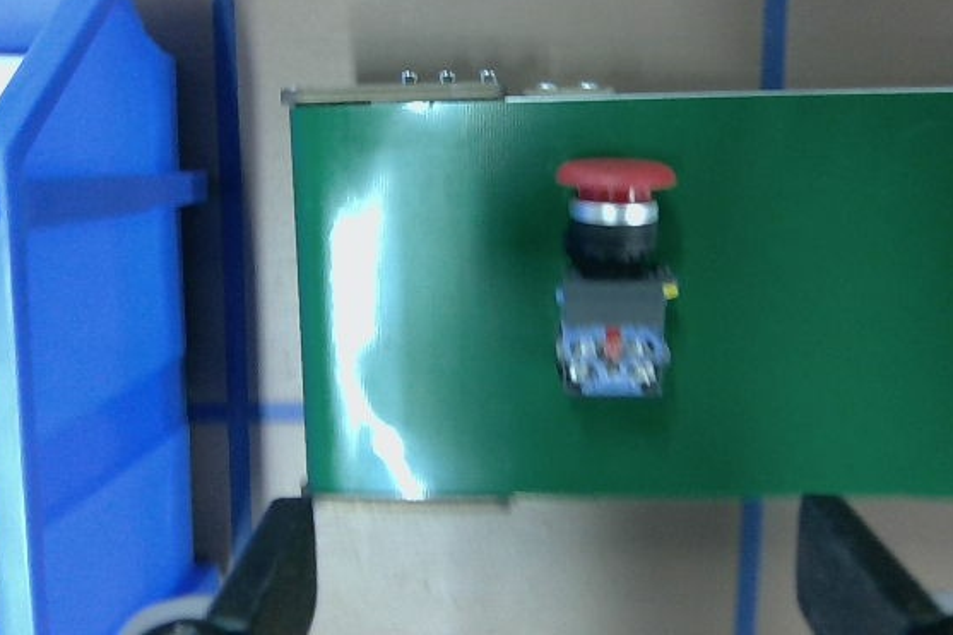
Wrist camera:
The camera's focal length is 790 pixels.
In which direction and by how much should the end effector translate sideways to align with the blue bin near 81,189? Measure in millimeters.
Approximately 153 mm left.
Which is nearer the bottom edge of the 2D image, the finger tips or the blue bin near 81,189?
The finger tips are nearer the bottom of the 2D image than the blue bin near 81,189.
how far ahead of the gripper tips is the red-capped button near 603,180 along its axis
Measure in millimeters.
Roughly 121 mm.
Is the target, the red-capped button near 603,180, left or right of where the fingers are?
Right, no doubt.
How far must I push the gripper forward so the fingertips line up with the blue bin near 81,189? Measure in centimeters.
Around 10.8 cm forward.
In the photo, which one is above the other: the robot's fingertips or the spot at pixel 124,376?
The spot at pixel 124,376 appears above the robot's fingertips in the photo.
